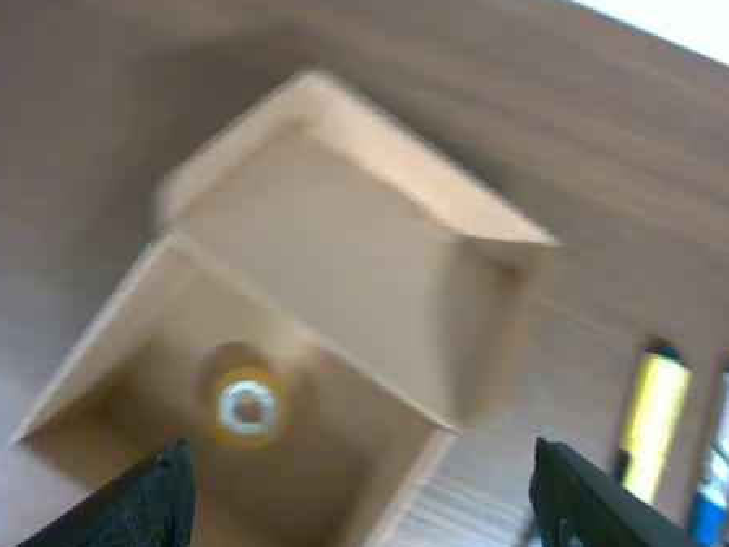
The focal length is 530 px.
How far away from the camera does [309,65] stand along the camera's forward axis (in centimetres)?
40.3

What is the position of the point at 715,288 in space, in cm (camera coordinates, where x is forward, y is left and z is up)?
(40.9, -27.5, -1.1)

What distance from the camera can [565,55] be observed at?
0.418 meters

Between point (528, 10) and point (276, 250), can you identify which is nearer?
point (276, 250)

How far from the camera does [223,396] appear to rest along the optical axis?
0.377 meters

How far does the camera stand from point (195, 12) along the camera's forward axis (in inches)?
15.78

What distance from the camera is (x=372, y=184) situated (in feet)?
1.186

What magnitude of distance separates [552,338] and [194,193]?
27.5 centimetres

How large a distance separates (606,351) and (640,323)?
0.035 meters

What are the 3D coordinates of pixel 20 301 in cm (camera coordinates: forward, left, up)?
(37.4, 24.5, -2.0)

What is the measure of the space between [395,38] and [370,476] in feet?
1.090

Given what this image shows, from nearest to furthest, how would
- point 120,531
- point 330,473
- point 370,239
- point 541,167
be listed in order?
point 120,531 → point 370,239 → point 330,473 → point 541,167

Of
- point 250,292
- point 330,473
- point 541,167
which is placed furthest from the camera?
point 541,167

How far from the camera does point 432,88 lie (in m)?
0.408

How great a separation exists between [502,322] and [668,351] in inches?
6.31

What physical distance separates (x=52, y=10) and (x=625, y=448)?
53.8cm

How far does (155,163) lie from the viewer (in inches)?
15.31

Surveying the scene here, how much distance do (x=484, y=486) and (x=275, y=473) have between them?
0.153 metres

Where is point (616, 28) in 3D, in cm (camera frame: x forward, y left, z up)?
(42.3, -20.4, 19.9)

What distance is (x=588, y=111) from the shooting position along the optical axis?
415 mm

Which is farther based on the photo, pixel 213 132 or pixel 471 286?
pixel 213 132

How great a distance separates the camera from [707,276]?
410mm
